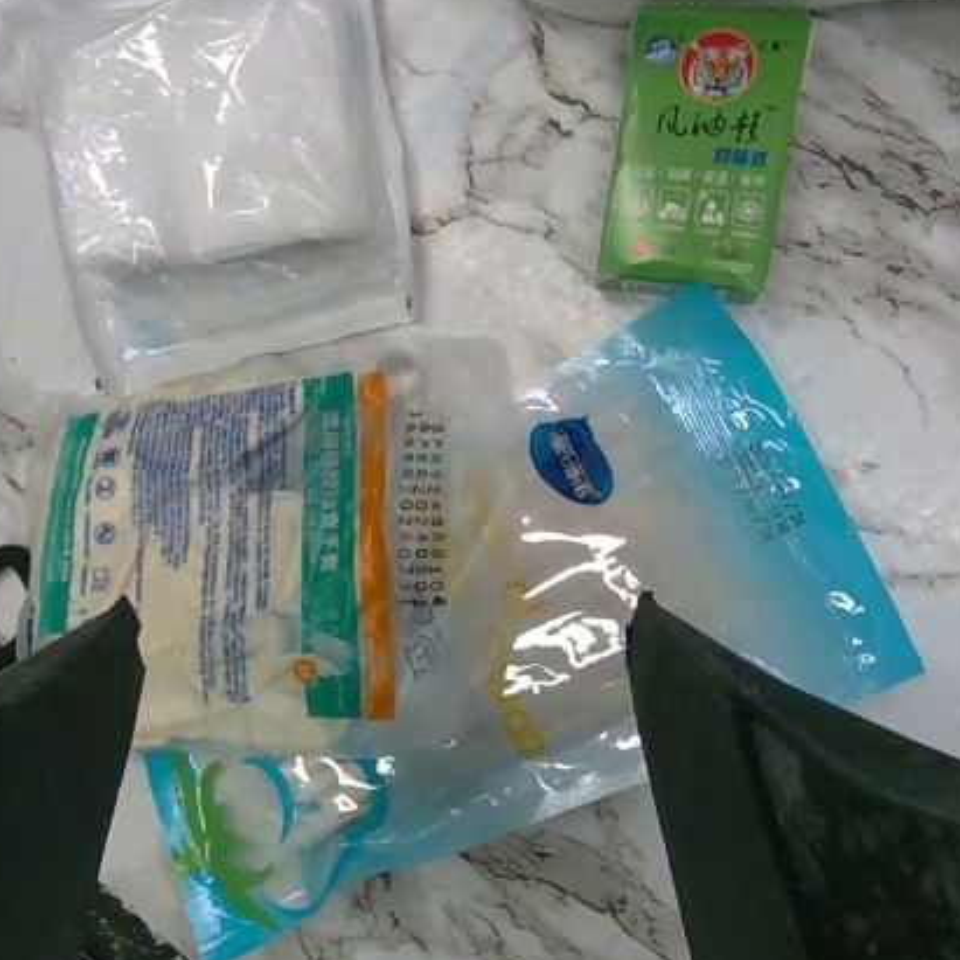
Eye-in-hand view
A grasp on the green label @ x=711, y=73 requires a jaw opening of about 3 cm.
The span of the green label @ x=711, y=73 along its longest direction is 6 cm.
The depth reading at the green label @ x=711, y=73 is 19 cm.
